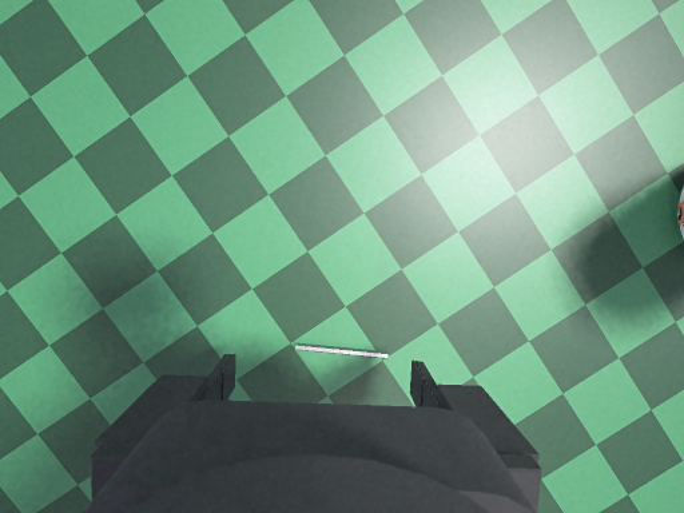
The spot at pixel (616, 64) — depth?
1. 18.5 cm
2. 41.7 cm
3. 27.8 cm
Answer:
1
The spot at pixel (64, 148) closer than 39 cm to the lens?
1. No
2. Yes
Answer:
2
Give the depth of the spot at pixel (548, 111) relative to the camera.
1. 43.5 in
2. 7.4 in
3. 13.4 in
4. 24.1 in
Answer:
2
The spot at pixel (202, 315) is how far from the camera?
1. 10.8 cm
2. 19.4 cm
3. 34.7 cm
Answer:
2
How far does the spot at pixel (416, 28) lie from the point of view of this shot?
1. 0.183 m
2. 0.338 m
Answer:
1
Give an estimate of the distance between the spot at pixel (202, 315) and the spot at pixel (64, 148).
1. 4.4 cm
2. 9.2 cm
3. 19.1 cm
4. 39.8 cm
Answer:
2
